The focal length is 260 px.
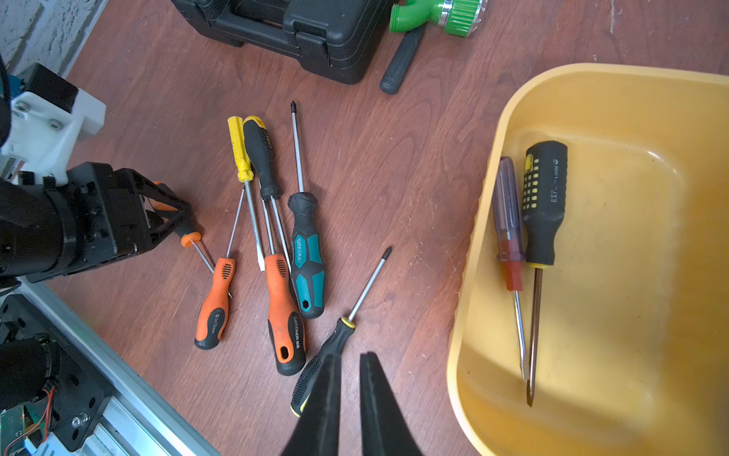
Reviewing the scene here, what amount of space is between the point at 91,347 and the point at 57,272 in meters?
0.155

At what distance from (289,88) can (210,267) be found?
0.203m

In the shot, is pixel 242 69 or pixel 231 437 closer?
pixel 231 437

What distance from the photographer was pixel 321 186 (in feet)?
0.868

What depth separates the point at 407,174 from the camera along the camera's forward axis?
0.817 feet

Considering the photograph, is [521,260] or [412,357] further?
[412,357]

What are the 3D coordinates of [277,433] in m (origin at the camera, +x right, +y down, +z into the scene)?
(-0.070, 0.184, 0.240)

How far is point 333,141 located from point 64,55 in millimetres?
540

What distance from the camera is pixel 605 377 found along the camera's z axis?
0.190 metres

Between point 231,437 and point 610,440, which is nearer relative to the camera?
point 610,440

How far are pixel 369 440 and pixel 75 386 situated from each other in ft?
1.273

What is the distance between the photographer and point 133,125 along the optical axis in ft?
1.076

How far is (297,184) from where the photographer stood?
0.885 feet

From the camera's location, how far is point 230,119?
0.279 meters

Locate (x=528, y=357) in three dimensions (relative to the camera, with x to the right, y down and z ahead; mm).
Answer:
(139, 98, 202)

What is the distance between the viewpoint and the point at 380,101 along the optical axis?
26.6 cm

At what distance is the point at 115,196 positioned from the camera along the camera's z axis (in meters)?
0.203

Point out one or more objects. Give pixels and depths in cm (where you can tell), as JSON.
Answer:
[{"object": "black-and-yellow screwdriver", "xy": [311, 375]}, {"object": "purple-and-red screwdriver", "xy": [509, 220], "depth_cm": 20.5}]
